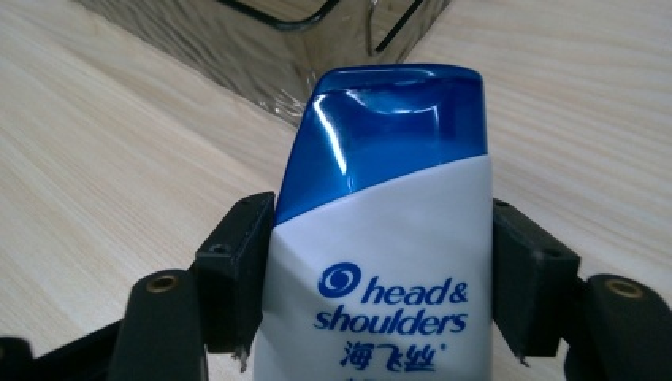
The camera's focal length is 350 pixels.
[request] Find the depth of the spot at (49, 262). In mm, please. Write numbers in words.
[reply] one hundred seventy-six millimetres
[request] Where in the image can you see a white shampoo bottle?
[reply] (381, 238)
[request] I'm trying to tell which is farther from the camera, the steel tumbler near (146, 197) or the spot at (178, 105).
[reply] no steel tumbler in view
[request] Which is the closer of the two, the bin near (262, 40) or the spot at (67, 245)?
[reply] the bin near (262, 40)
